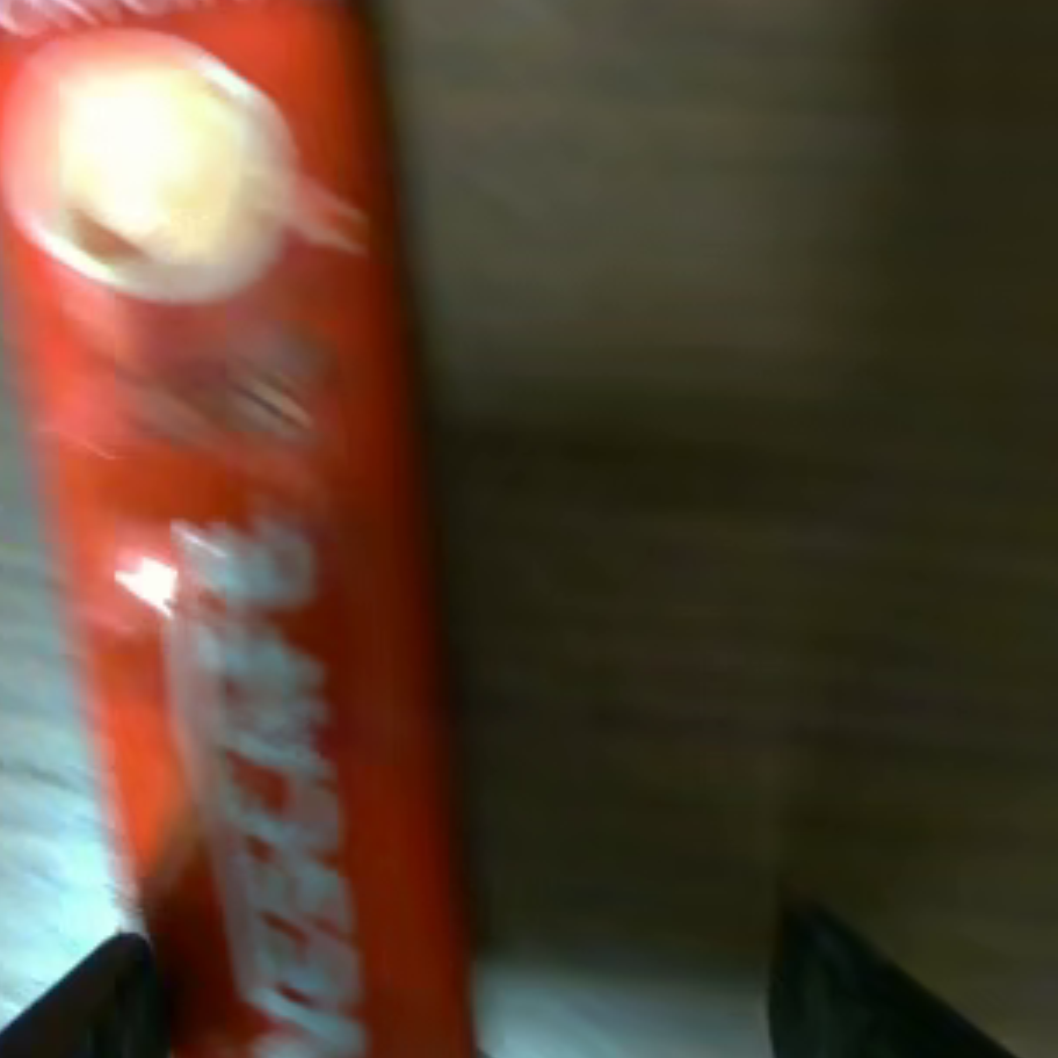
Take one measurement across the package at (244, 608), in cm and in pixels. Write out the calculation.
Actual size ≈ 3.0 cm
Opposite edges: (66, 628), (429, 588)
Apparent size = √((429 − 66)² + (628 − 588)²) = 365 px
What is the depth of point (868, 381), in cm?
8.9
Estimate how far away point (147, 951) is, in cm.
9.2
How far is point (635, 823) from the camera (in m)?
0.096
